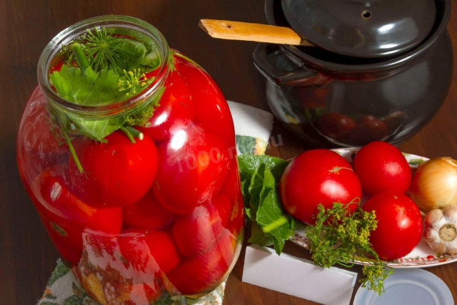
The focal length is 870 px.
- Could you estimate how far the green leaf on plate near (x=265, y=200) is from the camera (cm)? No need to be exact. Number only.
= 75
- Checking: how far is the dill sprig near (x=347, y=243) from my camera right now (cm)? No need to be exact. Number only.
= 72
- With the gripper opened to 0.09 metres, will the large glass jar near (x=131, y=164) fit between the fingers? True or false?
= false
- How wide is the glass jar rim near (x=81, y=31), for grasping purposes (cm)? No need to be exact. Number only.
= 9
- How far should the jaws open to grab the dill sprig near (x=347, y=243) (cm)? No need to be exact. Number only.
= 6
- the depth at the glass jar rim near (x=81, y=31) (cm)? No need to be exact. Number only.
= 62
